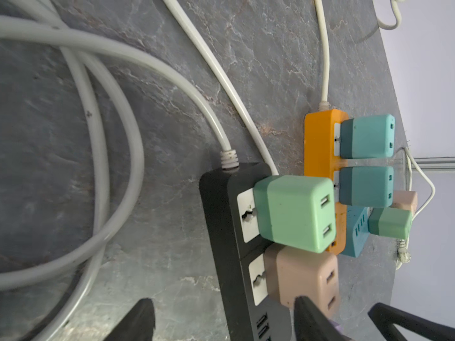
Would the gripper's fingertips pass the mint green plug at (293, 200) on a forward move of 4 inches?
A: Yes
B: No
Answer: A
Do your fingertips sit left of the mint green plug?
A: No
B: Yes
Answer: B
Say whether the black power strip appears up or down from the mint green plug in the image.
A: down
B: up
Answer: A
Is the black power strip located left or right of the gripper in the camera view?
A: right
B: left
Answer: A
